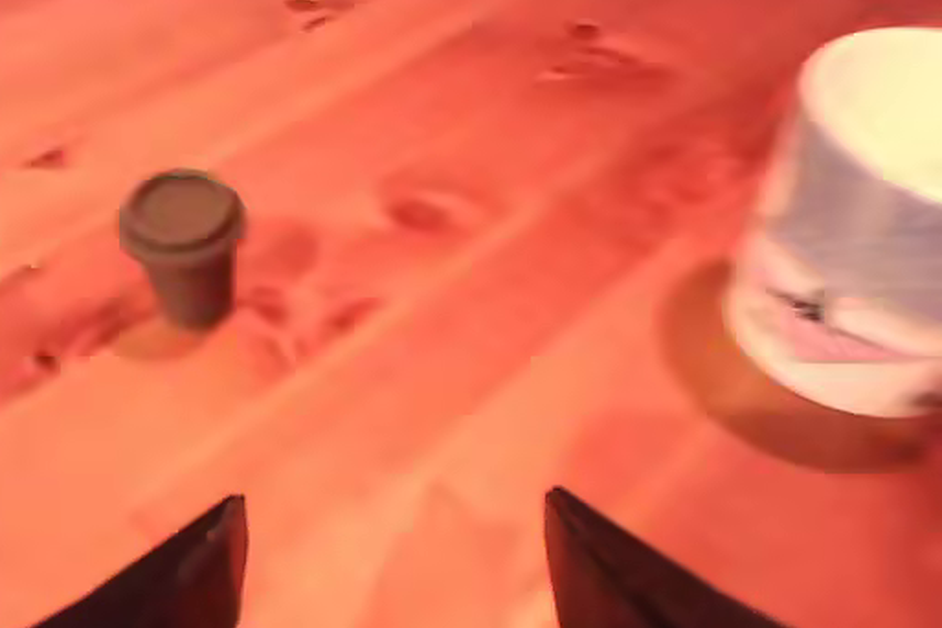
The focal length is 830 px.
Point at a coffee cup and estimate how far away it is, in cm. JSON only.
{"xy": [860, 223], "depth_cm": 20.1}
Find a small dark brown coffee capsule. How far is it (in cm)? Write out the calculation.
Location: (182, 245)
Endpoints: (166, 324), (189, 169)
Size in pixels = √((189 - 166)² + (324 - 169)²) = 157 px
True size ≈ 4.8 cm
Distance = focal length · true size / size in pixels = 830 · 4.8 / 157 = 25.4 cm
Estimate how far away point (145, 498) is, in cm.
21.9
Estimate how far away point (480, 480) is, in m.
0.226
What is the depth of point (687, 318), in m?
0.267
